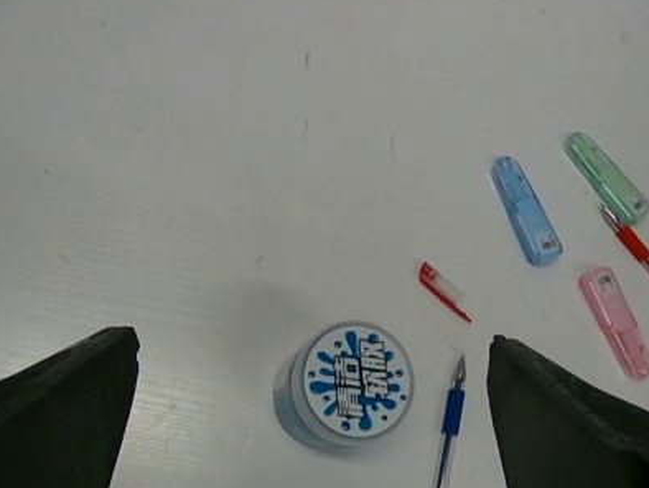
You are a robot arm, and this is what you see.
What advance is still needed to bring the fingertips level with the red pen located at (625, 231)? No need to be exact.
Approx. 10in

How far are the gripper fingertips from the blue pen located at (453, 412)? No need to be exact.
Approx. 11in

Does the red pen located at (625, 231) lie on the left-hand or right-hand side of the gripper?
Right

